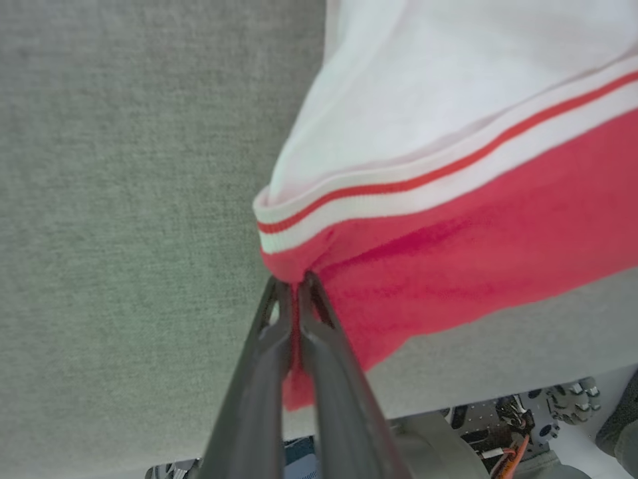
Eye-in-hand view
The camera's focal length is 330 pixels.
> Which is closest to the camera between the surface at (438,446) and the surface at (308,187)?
Should be the surface at (308,187).
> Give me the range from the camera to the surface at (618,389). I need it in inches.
I'd estimate 28.2 in.
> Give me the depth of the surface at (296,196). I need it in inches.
3.9 in.
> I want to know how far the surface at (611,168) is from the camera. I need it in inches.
Around 4.5 in.
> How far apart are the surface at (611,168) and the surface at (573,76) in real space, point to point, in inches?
That's roughly 1.5 in.
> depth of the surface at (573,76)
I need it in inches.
4.0 in.
